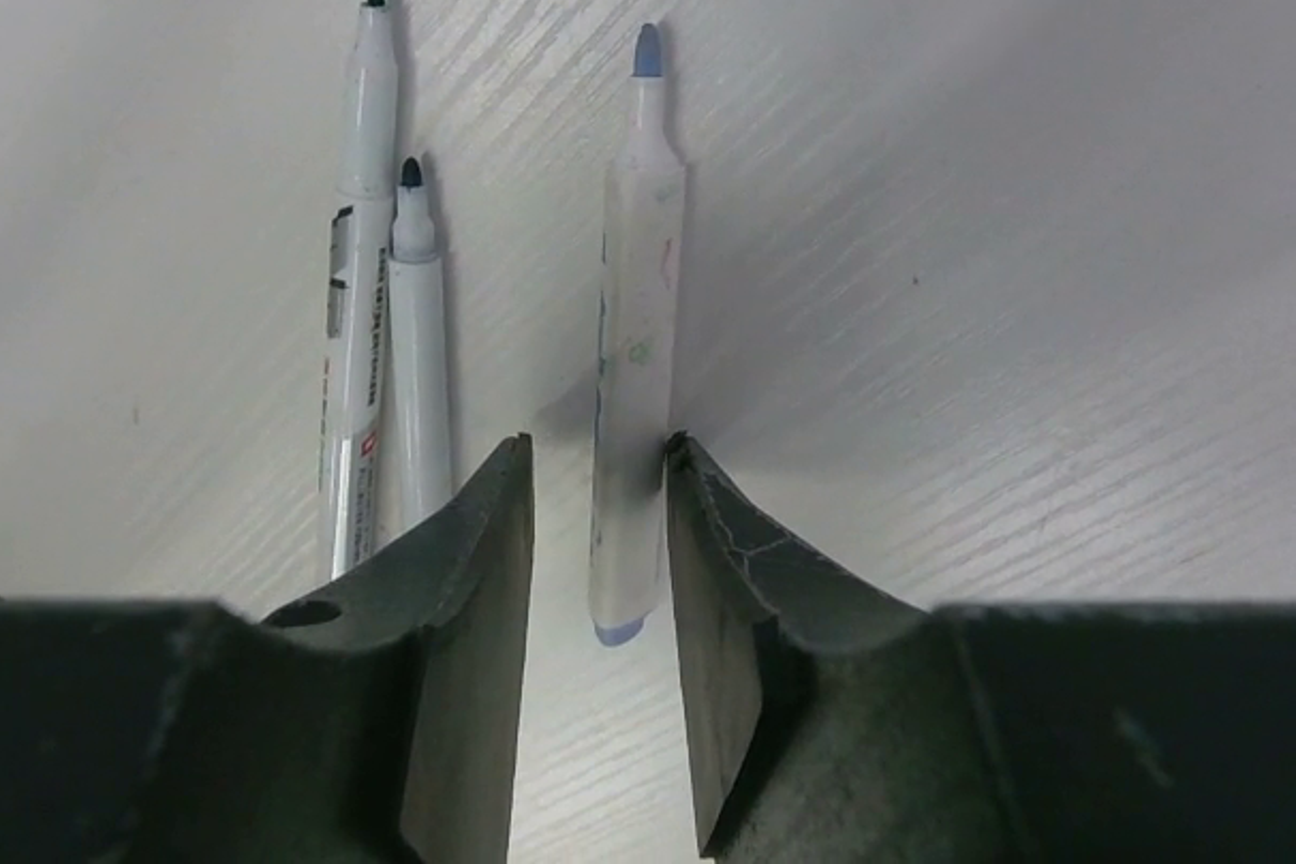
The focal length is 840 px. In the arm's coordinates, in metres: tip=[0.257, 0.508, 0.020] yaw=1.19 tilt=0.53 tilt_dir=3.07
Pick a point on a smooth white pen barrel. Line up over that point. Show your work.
Smooth white pen barrel: pixel (631, 373)
Going straight down, the gripper lands at: (601, 447)
Error right in the picture ≈ 0.006 m
Error up in the picture ≈ 0.017 m
Picture right, in the arm's axes = (cos(yaw), sin(yaw)) = (cos(1.19), sin(1.19)) = (0.372, 0.928)
Picture up, in the arm's axes = (-sin(yaw), cos(yaw)) = (-0.928, 0.372)
Move = error right · picture right + error up · picture up = 0.006 · (0.372, 0.928) + 0.017 · (-0.928, 0.372) = (-0.014, 0.012) m
Goal = tip + move = (0.257, 0.508) + (-0.014, 0.012) = (0.243, 0.520) m
Distance to move = √((-0.014)² + 0.012²) = 0.018 m
Already lined up (within 0.02 m)? 0.018 < 0.02, so yes
